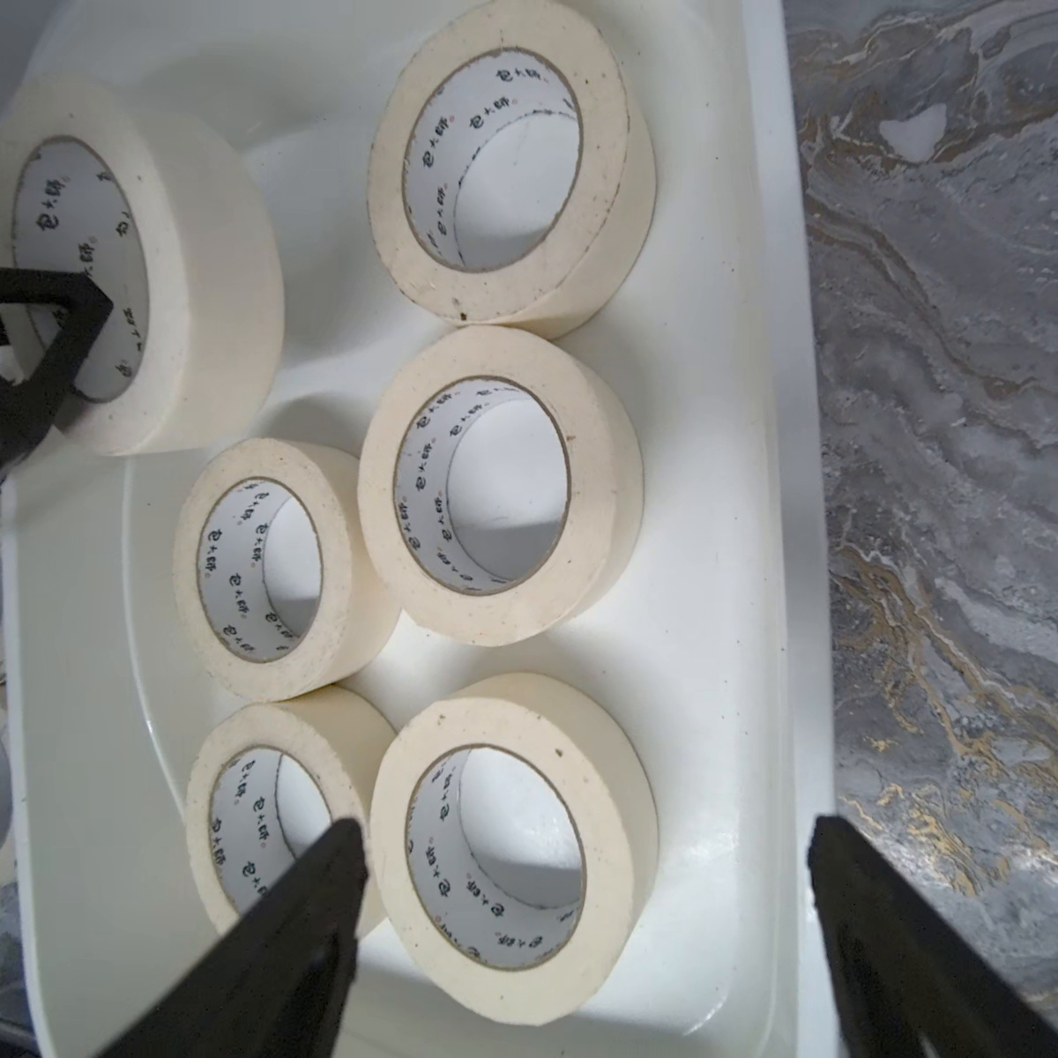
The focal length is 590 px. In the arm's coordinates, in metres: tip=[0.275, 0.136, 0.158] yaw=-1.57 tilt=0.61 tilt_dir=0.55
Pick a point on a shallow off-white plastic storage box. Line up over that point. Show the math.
Shallow off-white plastic storage box: at (700, 648)
Going straight down, the gripper lands at: (726, 677)
Offset right in the image ~ -0.011 m
Offset up in the image ~ 0.010 m
Image right, in the arm's axes = (cos(yaw), sin(yaw)) = (cos(-1.57), sin(-1.57)) = (0.001, -1.000)
Image up, in the arm's axes = (-sin(yaw), cos(yaw)) = (1.000, 0.001)
Move = offset right * image right + offset up * image up = -0.011 * (0.001, -1.000) + 0.010 * (1.000, 0.001) = (0.010, 0.011) m
Target = tip + move = (0.275, 0.136) + (0.010, 0.011) = (0.285, 0.147) m
Distance to move = sqrt(0.010**2 + 0.011**2) = 0.015 m
Lined up before moving (within 0.02 m)? 0.015 < 0.02, so yes
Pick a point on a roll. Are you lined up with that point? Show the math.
Roll: at (123, 196)
Going straight down, the gripper lands at: (726, 677)
Offset right in the image ~ -0.198 m
Offset up in the image ~ 0.161 m
Image right, in the arm's axes = (cos(yaw), sin(yaw)) = (cos(-1.57), sin(-1.57)) = (0.001, -1.000)
Image up, in the arm's axes = (-sin(yaw), cos(yaw)) = (1.000, 0.001)
Move = offset right * image right + offset up * image up = -0.198 * (0.001, -1.000) + 0.161 * (1.000, 0.001) = (0.161, 0.198) m
Target = tip + move = (0.275, 0.136) + (0.161, 0.198) = (0.436, 0.334) m
Distance to move = sqrt(0.161**2 + 0.198**2) = 0.255 m
Lined up (within 0.02 m)? 0.255 >= 0.02, so no
